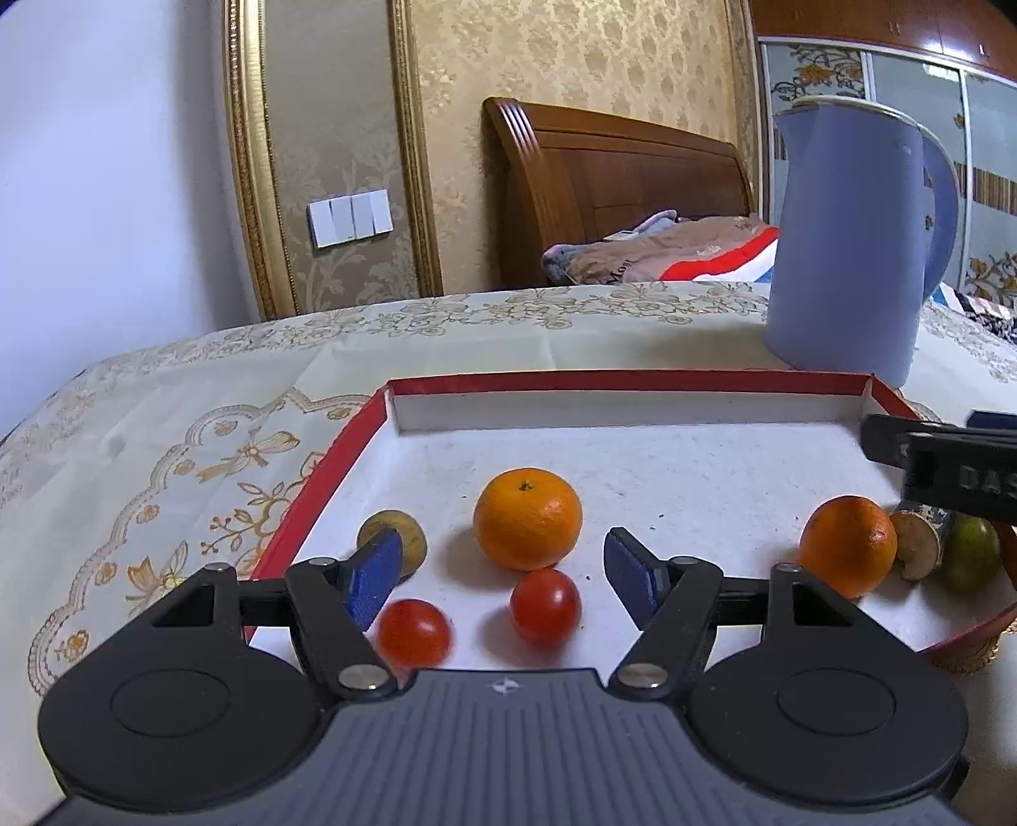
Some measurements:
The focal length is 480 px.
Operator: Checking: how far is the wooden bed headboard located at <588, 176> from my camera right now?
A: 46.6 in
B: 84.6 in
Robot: A
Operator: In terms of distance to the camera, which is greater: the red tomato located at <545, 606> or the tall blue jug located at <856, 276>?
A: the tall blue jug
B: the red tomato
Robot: A
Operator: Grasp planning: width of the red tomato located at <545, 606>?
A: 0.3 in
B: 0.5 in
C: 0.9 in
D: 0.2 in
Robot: C
